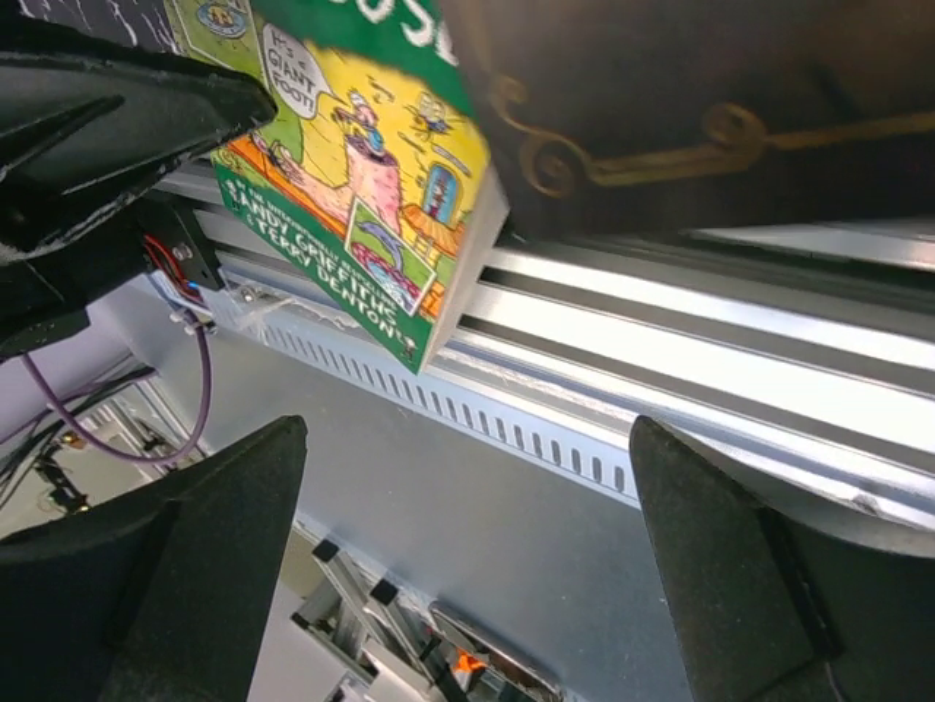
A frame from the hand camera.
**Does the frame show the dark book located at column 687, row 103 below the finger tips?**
no

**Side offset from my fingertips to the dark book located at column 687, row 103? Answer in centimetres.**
right by 2.5 centimetres

